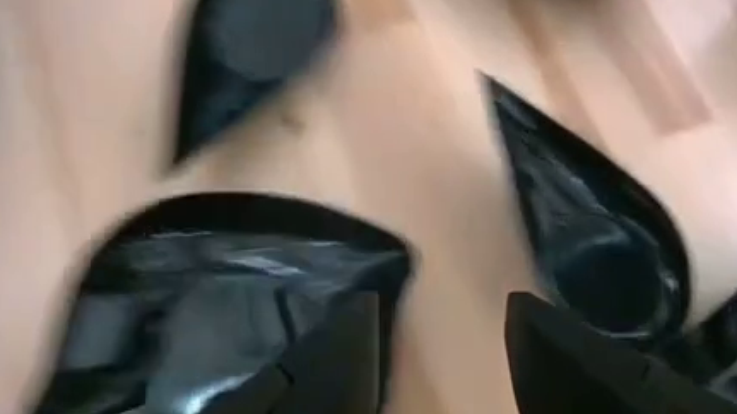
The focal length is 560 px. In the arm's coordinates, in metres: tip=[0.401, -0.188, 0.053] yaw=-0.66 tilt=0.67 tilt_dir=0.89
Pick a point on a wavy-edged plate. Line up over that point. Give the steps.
Wavy-edged plate: at (212, 313)
Spot straight below the gripper: (426, 352)
Error right in the image: about -0.056 m
Error up in the image: about 0.007 m
Image right, in the arm's axes = (cos(yaw), sin(yaw)) = (cos(-0.66), sin(-0.66)) = (0.790, -0.613)
Image up, in the arm's axes = (-sin(yaw), cos(yaw)) = (0.613, 0.790)
Move = error right * image right + error up * image up = -0.056 * (0.790, -0.613) + 0.007 * (0.613, 0.790) = (-0.040, 0.040) m
Goal = tip + move = (0.401, -0.188) + (-0.040, 0.040) = (0.361, -0.148) m
Length of the move = sqrt((-0.040)^2 + 0.040^2) = 0.057 m
Lined up before the move (within 0.02 m)? 0.057 >= 0.02, so no
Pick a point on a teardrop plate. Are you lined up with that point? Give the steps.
Teardrop plate: at (589, 228)
Spot straight below the gripper: (426, 352)
Error right in the image: about 0.049 m
Error up in the image: about 0.035 m
Image right, in the arm's axes = (cos(yaw), sin(yaw)) = (cos(-0.66), sin(-0.66)) = (0.790, -0.613)
Image up, in the arm's axes = (-sin(yaw), cos(yaw)) = (0.613, 0.790)
Move = error right * image right + error up * image up = 0.049 * (0.790, -0.613) + 0.035 * (0.613, 0.790) = (0.060, -0.002) m
Goal = tip + move = (0.401, -0.188) + (0.060, -0.002) = (0.461, -0.190) m
Length of the move = sqrt(0.060^2 + (-0.002)^2) = 0.060 m
Lined up (within 0.02 m)? 0.060 >= 0.02, so no
